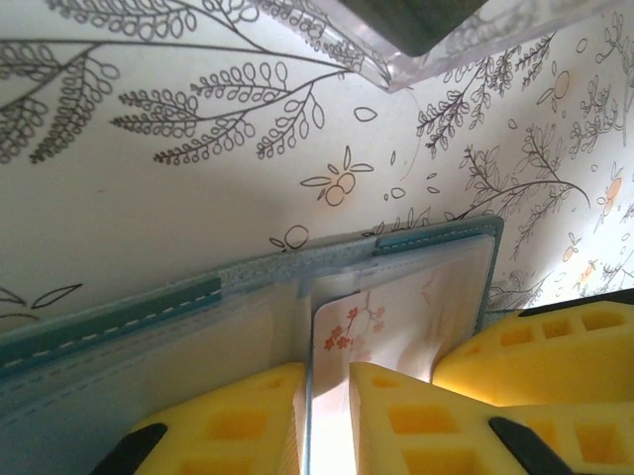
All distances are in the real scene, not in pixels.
The Euclidean distance from the spot at (324, 233) to the spot at (353, 36) measures 4.1 centimeters.
The Euclidean distance from the spot at (83, 439) to the spot at (312, 103) measures 7.5 centimeters.
The Euclidean distance from the spot at (183, 380) to the spot at (338, 242) measures 4.5 centimeters.
The distance between the camera and the spot at (353, 36) comes out to 7.6 centimeters.
Relative to the camera, the spot at (338, 242) sits at a depth of 9.3 centimeters.
From the viewpoint of this photo, the spot at (324, 233) is 8.9 centimeters away.
The distance between the camera and the spot at (312, 103) comes out to 7.6 centimeters.
